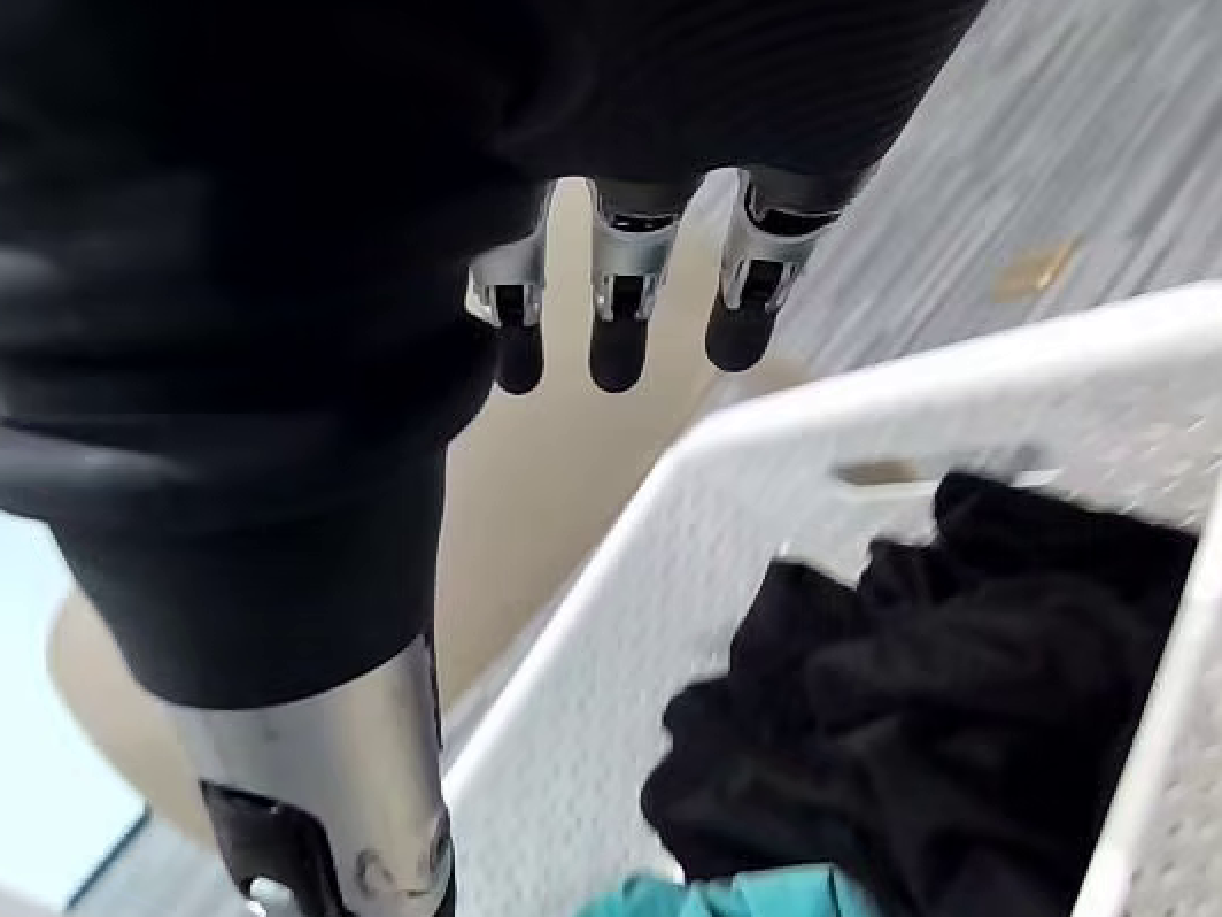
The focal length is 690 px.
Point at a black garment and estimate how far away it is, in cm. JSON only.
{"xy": [919, 729], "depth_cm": 20.7}
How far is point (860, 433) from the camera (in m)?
0.296
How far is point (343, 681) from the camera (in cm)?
6.4
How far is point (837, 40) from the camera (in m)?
0.053
